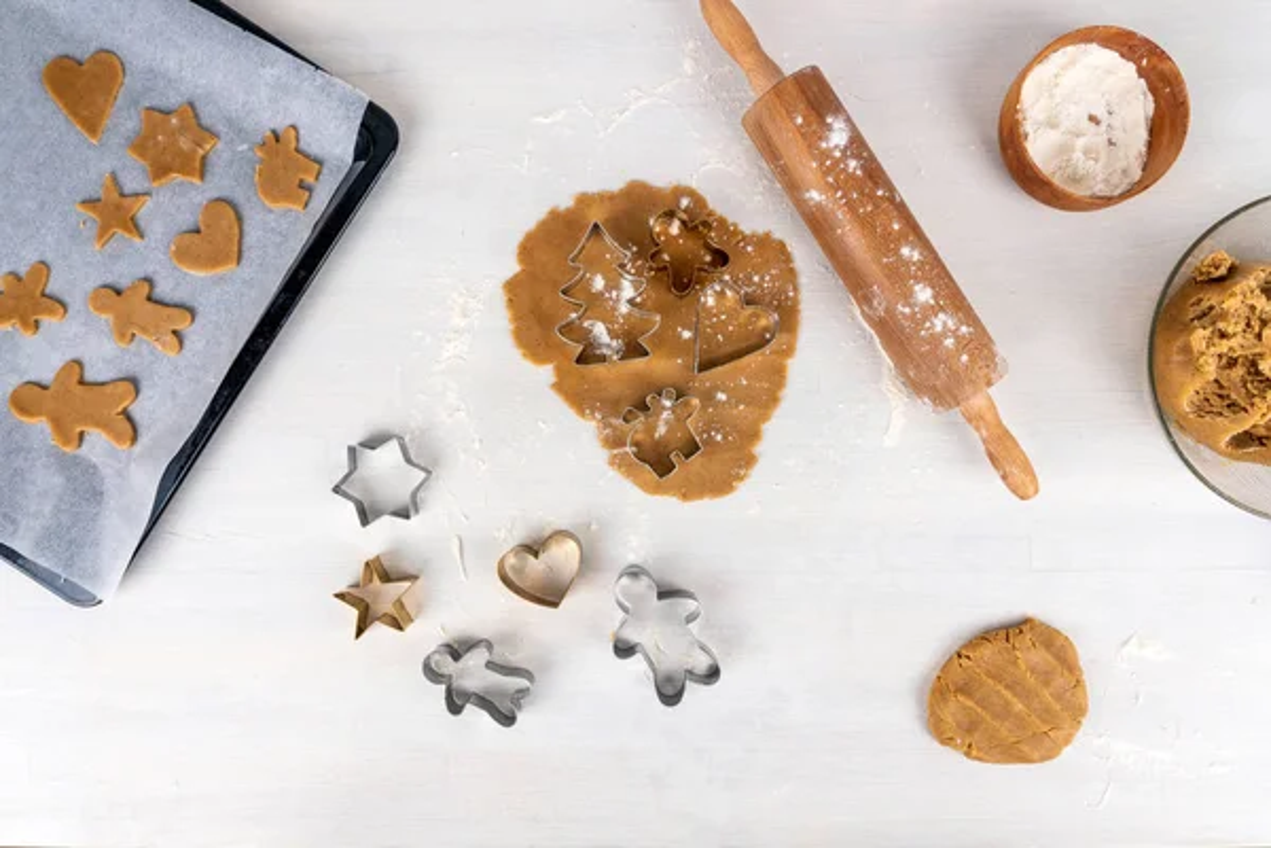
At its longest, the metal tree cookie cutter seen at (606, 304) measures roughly 9.7 cm.
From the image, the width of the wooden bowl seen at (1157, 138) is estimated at 12.4 cm.
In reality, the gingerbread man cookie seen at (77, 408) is 5.7 cm wide.
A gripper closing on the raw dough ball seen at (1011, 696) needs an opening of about 10.8 cm.
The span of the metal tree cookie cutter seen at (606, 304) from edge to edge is 6.6 cm.
